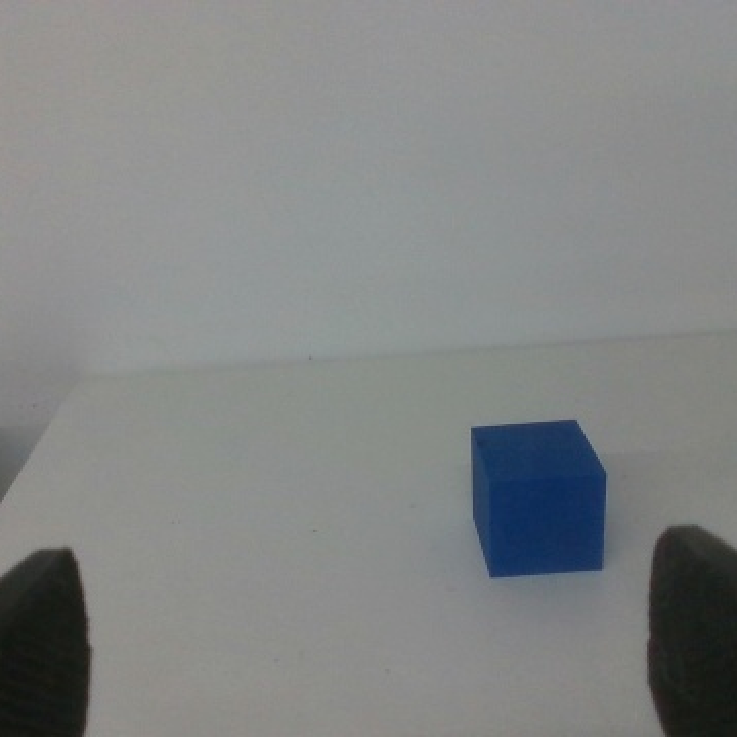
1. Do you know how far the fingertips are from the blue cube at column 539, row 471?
0.299 metres
